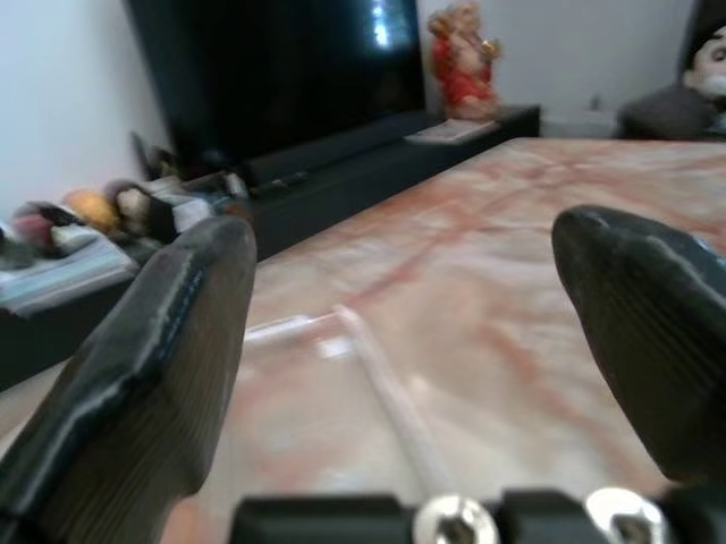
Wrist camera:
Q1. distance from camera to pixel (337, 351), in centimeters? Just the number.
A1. 30.9

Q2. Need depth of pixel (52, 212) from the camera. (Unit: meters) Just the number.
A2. 0.907

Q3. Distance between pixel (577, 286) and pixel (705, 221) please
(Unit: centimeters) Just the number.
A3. 39.9

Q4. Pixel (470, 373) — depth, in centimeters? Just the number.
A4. 27.1

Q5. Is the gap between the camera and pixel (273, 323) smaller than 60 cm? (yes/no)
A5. Yes

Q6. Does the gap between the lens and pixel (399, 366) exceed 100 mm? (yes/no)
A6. Yes

